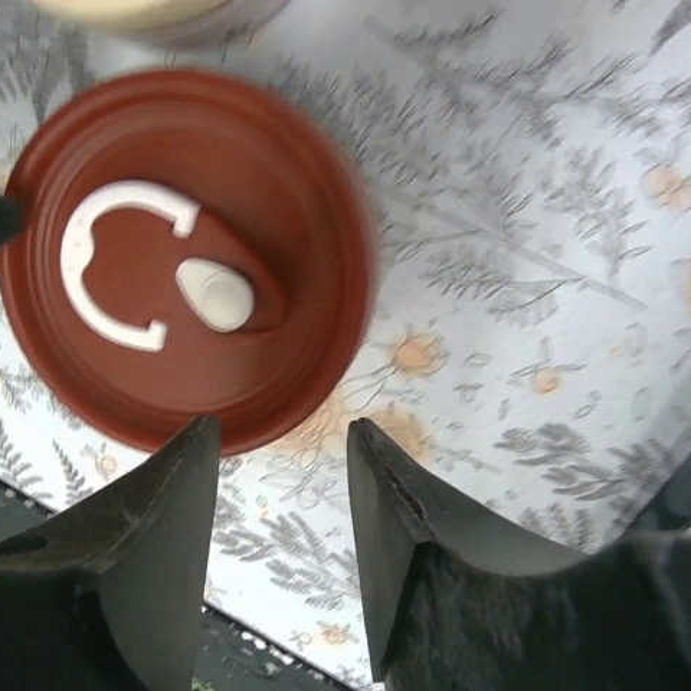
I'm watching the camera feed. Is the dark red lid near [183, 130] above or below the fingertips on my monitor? above
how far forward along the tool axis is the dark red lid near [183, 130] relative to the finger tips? 0.074 m
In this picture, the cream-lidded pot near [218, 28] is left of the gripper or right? left
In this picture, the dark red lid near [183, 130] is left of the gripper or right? left
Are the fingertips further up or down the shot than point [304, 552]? up
